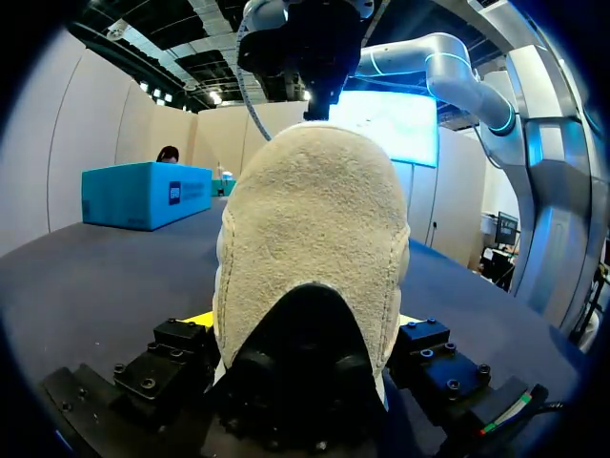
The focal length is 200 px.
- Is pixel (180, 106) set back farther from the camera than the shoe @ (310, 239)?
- yes
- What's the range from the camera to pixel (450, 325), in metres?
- Maybe 0.142 metres.
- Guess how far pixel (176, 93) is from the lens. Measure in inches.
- Estimated at 128.5 inches.
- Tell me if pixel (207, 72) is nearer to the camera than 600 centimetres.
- yes
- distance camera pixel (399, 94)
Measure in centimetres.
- 128.1 centimetres or so.
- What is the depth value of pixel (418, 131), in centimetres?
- About 129.5 centimetres.
